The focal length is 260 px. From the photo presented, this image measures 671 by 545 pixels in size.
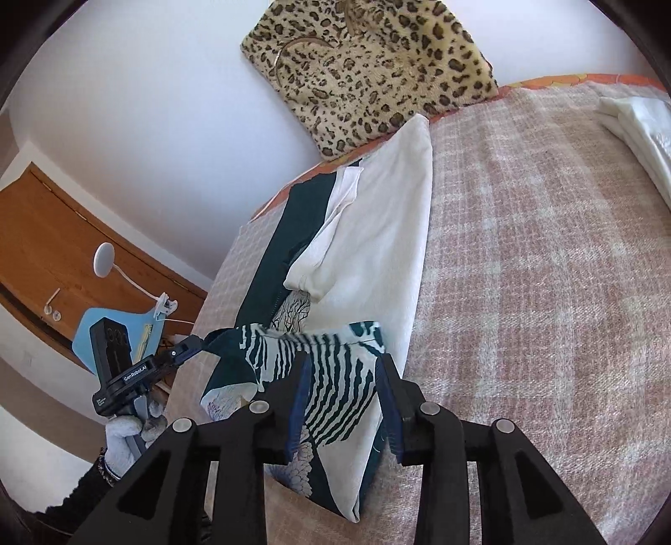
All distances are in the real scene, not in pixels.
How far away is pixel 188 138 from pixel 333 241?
2.284 feet

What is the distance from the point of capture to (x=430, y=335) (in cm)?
16.5

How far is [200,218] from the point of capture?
3.401ft

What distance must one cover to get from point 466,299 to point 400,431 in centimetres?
11.5

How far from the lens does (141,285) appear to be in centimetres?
131.4

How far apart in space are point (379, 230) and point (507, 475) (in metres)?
0.236

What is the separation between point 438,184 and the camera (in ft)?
0.745

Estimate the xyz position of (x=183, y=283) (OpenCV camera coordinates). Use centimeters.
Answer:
(-110.4, -5.3, 161.0)

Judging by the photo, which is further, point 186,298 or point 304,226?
point 186,298

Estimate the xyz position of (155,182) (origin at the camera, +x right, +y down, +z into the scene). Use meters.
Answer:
(-0.783, -0.466, 0.836)

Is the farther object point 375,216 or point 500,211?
point 375,216

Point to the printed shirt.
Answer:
(335, 390)

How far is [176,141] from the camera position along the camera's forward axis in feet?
2.033

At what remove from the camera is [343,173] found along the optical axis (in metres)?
0.317

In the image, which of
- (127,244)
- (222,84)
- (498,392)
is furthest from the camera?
(127,244)

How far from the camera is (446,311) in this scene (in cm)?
16.6

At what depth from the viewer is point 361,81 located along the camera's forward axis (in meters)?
0.323

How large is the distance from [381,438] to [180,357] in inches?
9.91
